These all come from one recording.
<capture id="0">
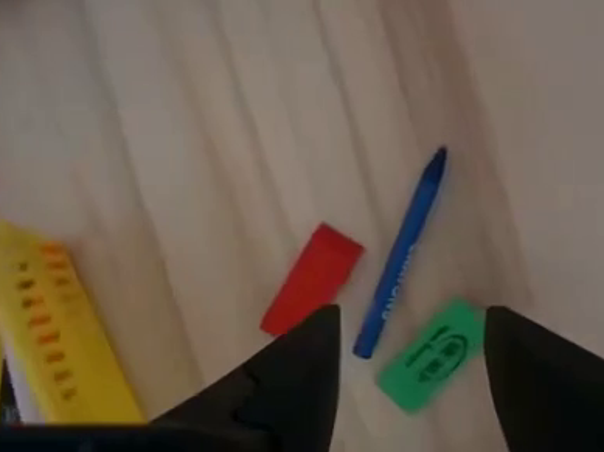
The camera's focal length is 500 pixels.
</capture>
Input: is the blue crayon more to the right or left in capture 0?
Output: Right.
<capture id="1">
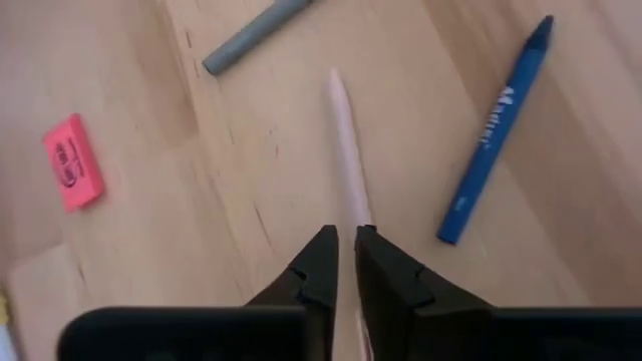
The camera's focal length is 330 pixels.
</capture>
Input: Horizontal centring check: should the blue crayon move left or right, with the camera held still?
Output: Left.
